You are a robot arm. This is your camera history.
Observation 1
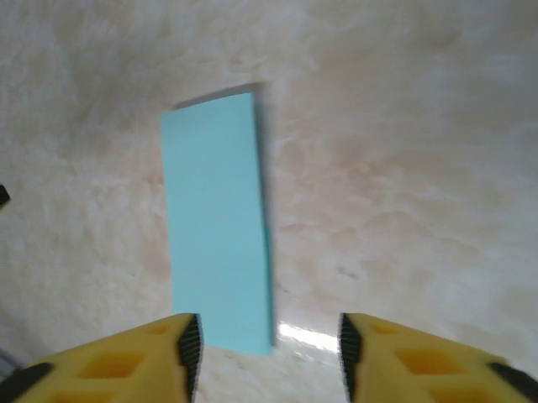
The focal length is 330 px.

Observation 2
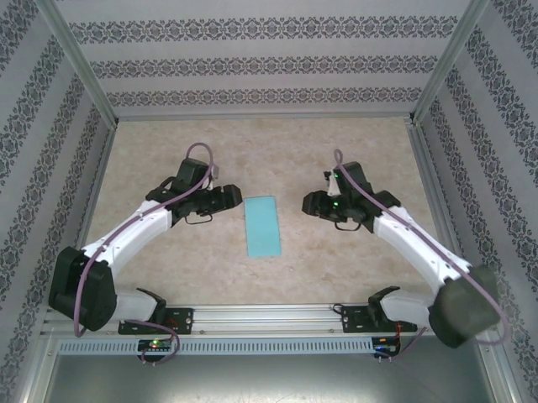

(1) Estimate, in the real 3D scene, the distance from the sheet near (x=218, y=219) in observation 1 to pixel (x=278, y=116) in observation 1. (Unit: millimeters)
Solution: 98 mm.
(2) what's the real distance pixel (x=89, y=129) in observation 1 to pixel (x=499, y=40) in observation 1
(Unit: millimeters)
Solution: 393 mm.
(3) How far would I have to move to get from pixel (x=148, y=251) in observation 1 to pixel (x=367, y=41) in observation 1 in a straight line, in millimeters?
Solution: 268 mm.
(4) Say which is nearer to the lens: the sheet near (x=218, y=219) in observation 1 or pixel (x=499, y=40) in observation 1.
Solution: Pixel (x=499, y=40) in observation 1.
